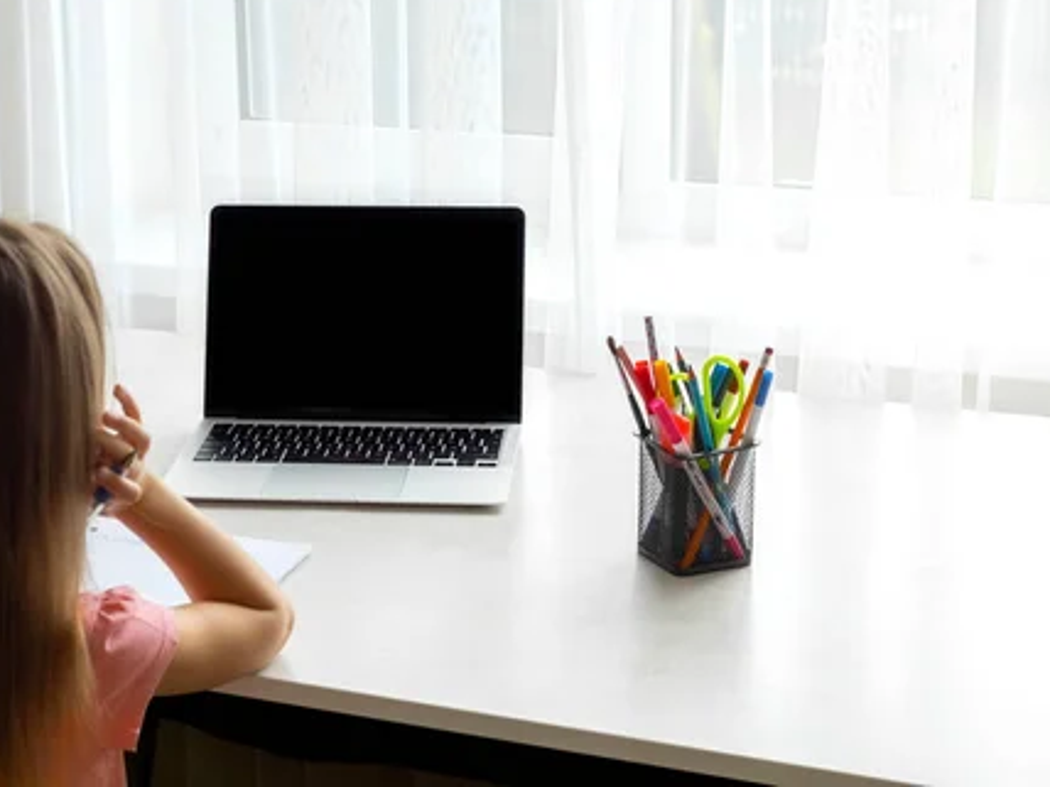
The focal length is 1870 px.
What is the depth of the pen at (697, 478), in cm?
147.7
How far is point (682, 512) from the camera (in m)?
1.48
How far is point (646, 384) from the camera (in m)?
1.51
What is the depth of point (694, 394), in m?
1.49
